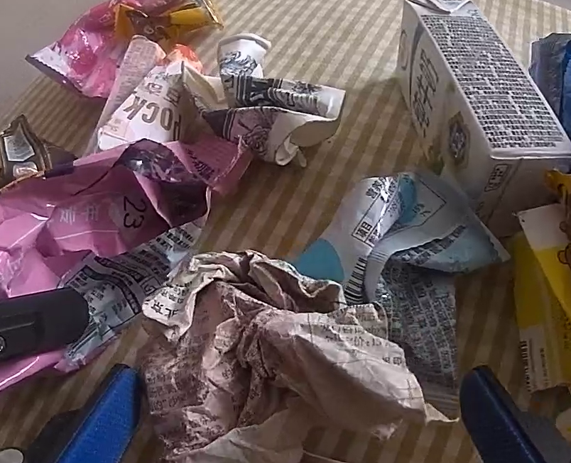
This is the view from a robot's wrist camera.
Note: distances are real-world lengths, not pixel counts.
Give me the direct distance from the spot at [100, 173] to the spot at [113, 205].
14 mm
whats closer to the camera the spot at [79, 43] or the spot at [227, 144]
the spot at [227, 144]
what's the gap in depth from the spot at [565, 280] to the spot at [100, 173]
25 mm
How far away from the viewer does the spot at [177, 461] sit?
93 mm
